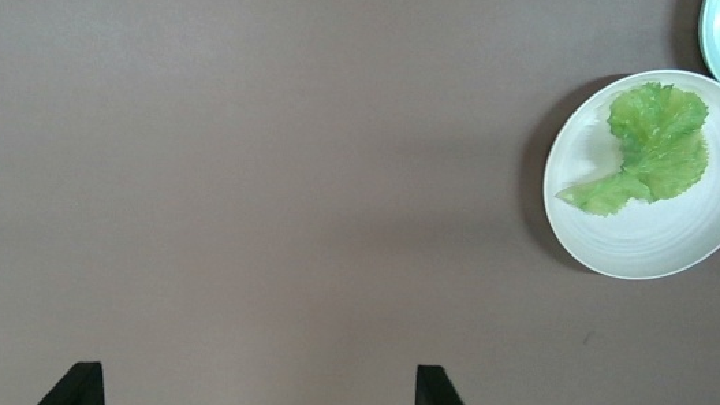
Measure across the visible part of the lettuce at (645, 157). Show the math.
Physical size: about 14.3 cm
Endpoints: (613, 212), (686, 90)
Size in the image = sqrt((686 - 613)^2 + (212 - 90)^2) = 142 px
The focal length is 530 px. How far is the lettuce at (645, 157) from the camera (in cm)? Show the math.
Depth = focal length * physical size / size in the image = 530 * 14.3 / 142 = 53.4 cm
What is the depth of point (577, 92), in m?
0.569
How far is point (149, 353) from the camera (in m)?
0.648
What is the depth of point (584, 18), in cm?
55.3
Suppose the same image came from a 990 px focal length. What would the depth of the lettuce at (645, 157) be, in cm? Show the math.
Depth = focal length * physical size / size in the image = 990 * 14.3 / 142 = 99.7 cm
